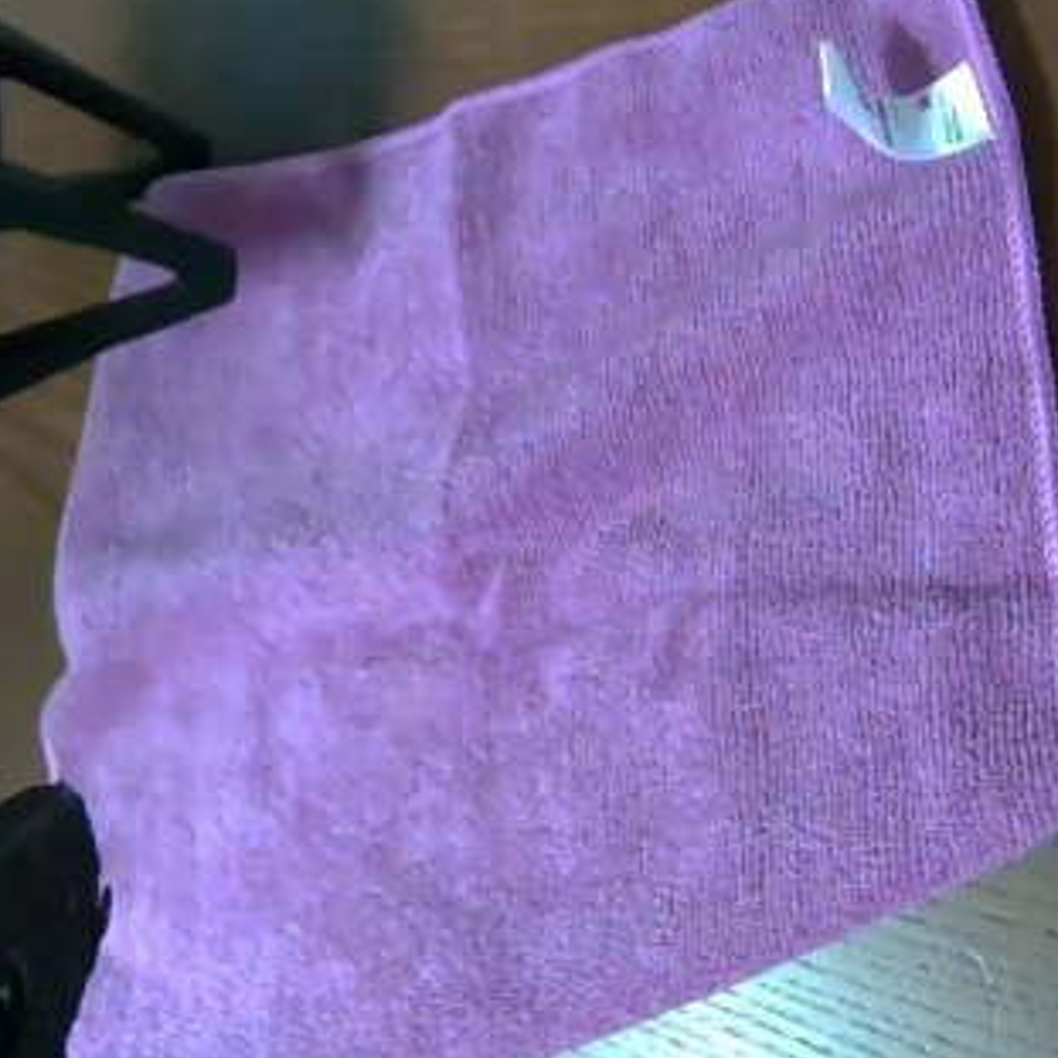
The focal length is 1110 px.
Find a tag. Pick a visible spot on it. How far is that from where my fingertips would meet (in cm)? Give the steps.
Where the fingertips would meet: pixel (613, 880), depth ~ 9.5 cm
Tag: pixel (913, 110), depth ~ 22.5 cm
Forward = object depth - fingertip depth = 22.5 - 9.5 = 13.0 cm
Right of the fingertips ~ 6.1 cm
Down from the fingertips ~ -10.9 cm
Total distance = sqrt(forward**2 + right**2 + down**2) = sqrt(13.0**2 + 6.1**2 + (-10.9)**2) = 18.0 cm
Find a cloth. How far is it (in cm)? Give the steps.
Pixel: (559, 546)
Opposite edges: (373, 141), (677, 1001)
Size in the image = sqrt((677 - 373)**2 + (1001 - 141)**2) = 912 px
Actual size ~ 22.7 cm
Distance from the camera = focal length * actual size / size in the image = 1110 * 22.7 / 912 = 27.6 cm
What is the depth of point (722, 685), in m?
0.231
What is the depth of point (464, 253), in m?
0.283
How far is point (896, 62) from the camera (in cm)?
22.8
